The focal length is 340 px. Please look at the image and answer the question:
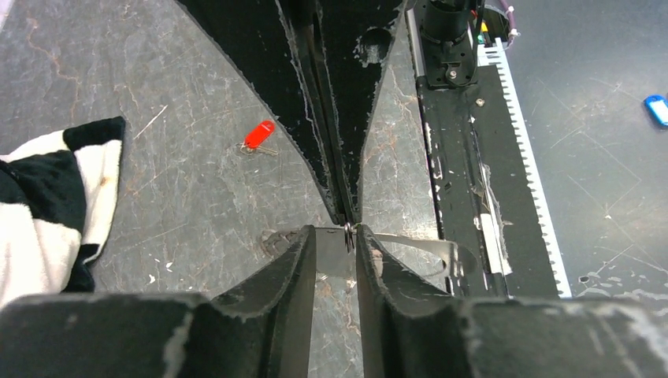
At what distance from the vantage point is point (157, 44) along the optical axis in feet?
1.819

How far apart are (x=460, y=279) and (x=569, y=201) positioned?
16.4 centimetres

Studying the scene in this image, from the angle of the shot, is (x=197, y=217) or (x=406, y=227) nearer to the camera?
(x=406, y=227)

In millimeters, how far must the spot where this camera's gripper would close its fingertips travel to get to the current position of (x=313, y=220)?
275

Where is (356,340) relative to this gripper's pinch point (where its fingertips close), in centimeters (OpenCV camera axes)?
(2.0, 14.5, 22.0)

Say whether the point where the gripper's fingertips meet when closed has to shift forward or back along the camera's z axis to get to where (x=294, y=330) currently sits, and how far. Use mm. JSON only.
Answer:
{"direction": "back", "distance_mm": 57}

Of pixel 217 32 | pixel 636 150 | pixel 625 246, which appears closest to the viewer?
pixel 217 32

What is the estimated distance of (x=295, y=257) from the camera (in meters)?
0.107

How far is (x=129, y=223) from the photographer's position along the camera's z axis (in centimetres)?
44.3

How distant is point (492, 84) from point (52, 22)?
74.4cm

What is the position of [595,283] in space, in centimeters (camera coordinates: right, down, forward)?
(27.8, 10.1, 36.6)

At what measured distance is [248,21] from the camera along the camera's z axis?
0.070 meters

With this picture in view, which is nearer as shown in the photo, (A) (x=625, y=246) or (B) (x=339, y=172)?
(B) (x=339, y=172)

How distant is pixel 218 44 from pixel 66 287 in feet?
1.529

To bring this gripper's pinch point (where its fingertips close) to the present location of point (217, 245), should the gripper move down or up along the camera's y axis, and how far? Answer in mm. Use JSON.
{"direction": "down", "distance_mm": 50}

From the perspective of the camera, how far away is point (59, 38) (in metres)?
0.578

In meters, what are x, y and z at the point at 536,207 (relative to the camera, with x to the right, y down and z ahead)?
(0.233, 0.021, 0.402)

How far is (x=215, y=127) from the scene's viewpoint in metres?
0.484

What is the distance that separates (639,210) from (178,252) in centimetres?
55.1

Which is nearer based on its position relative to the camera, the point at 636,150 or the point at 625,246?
the point at 625,246

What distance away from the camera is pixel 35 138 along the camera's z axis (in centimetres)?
50.5

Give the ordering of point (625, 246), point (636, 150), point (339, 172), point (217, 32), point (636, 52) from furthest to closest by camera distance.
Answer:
point (636, 52) > point (636, 150) > point (625, 246) > point (339, 172) > point (217, 32)

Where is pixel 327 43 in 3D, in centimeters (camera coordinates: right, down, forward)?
(-0.3, -3.3, 7.6)

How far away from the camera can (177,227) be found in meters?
0.435

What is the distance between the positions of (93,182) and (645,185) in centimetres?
69.7

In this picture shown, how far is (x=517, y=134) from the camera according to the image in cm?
43.8

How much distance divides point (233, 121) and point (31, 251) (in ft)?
0.882
